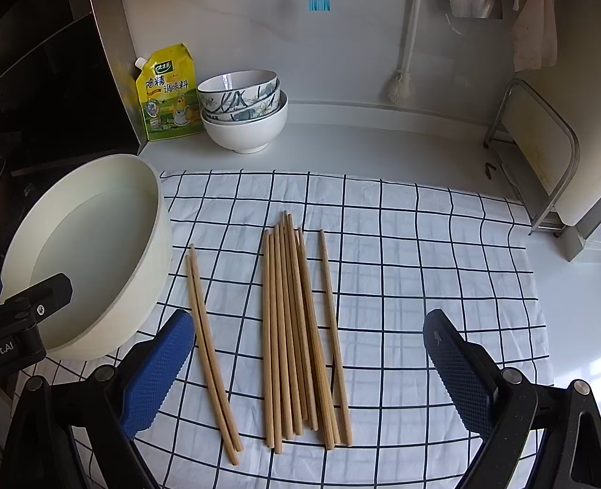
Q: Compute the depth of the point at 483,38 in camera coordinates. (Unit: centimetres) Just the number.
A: 29.8
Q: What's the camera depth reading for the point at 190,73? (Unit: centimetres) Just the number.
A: 40.7
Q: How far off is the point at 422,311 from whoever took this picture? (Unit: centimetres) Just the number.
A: 27.9
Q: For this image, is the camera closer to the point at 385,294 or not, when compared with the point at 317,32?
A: yes
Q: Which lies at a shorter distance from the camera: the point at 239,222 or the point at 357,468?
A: point at 357,468
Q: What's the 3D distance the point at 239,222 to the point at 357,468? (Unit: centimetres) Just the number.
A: 30.4
